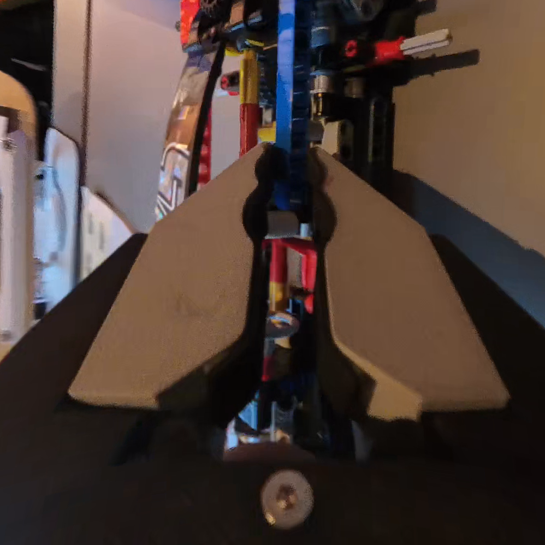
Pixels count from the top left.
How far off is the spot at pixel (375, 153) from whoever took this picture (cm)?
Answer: 15 centimeters.
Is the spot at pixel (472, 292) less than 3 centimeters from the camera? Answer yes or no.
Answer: No.
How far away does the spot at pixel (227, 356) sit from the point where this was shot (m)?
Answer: 0.07 meters.
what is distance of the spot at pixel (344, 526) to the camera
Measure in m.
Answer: 0.05 meters.
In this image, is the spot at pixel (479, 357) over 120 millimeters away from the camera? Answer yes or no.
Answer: No.
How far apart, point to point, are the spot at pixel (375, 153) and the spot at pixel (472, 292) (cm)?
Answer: 8 centimeters.
